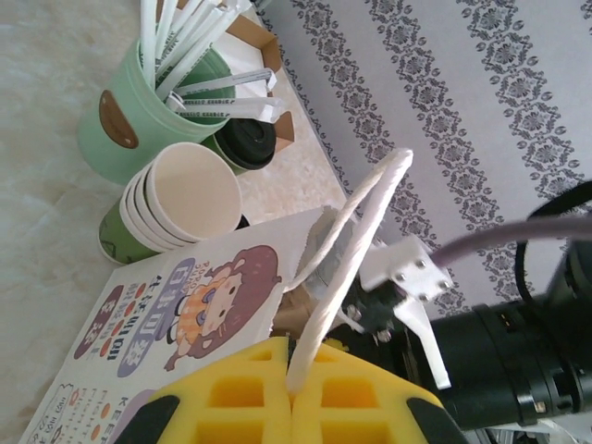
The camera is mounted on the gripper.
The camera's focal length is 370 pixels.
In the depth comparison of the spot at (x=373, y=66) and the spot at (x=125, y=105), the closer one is the spot at (x=125, y=105).
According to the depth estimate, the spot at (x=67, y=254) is 14 in from the camera.
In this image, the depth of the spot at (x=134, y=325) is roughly 11 in.
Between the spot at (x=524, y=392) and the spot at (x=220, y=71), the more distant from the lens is the spot at (x=220, y=71).
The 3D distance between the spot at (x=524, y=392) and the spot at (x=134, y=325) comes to 10 in.
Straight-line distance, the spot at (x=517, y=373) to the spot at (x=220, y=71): 14 in.
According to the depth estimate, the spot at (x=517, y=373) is 6 in from the camera.
